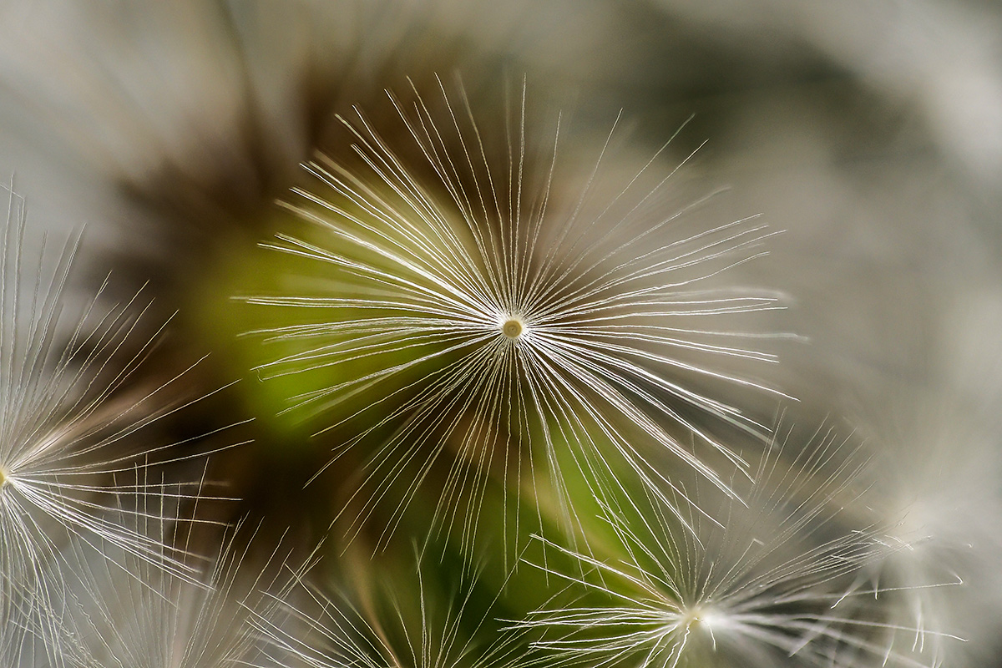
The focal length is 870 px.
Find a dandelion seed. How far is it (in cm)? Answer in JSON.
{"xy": [510, 319], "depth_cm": 1.8}
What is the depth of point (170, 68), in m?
0.021
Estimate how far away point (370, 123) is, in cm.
2.0
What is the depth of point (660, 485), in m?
0.019
